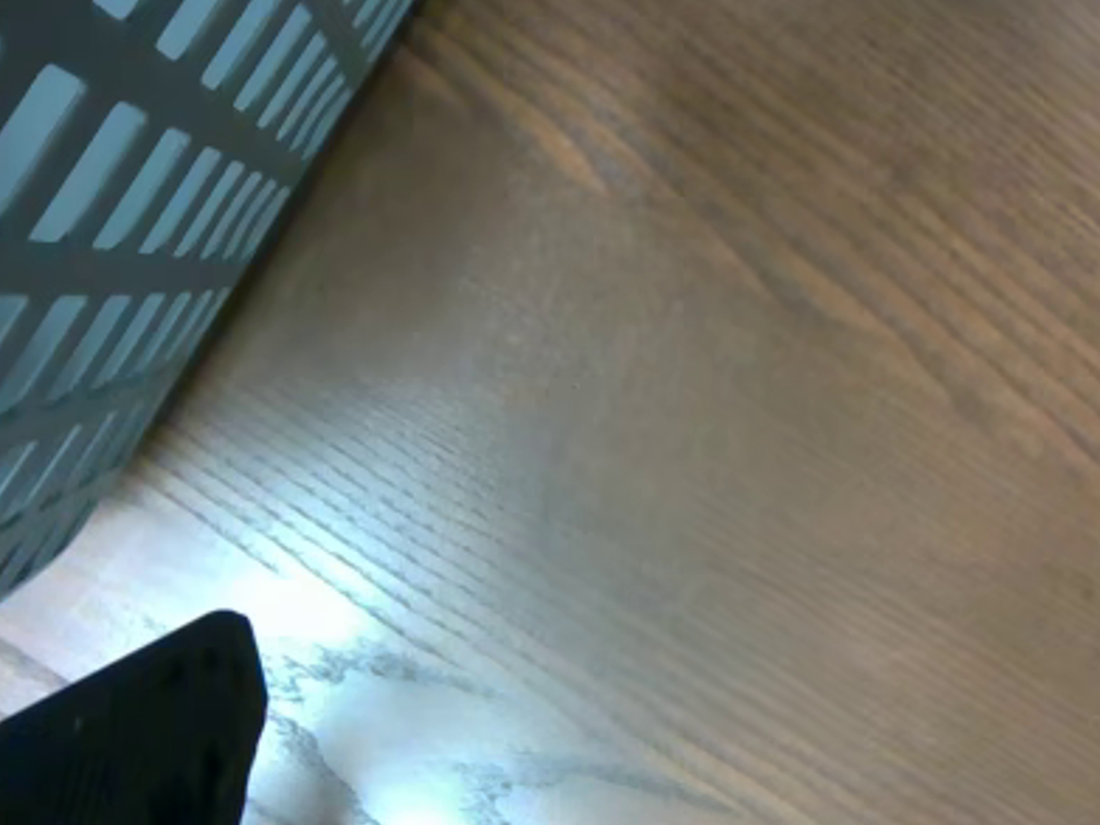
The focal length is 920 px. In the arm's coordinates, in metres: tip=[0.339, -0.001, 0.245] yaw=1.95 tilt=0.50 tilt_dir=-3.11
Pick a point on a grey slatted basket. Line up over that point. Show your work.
Grey slatted basket: at (60, 159)
Going straight down, the gripper lands at: (561, 439)
Error right in the image ≈ -0.088 m
Error up in the image ≈ 0.062 m
Image right, in the arm's axes = (cos(yaw), sin(yaw)) = (cos(1.95), sin(1.95)) = (-0.370, 0.929)
Image up, in the arm's axes = (-sin(yaw), cos(yaw)) = (-0.929, -0.370)
Move = error right × image right + error up × image up = -0.088 × (-0.370, 0.929) + 0.062 × (-0.929, -0.370) = (-0.025, -0.105) m
Target = tip + move = (0.339, -0.001) + (-0.025, -0.105) = (0.314, -0.106) m
Length of the move = √((-0.025)² + (-0.105)²) = 0.108 m
Lined up before the move (within 0.02 m)? 0.108 ≥ 0.02, so no
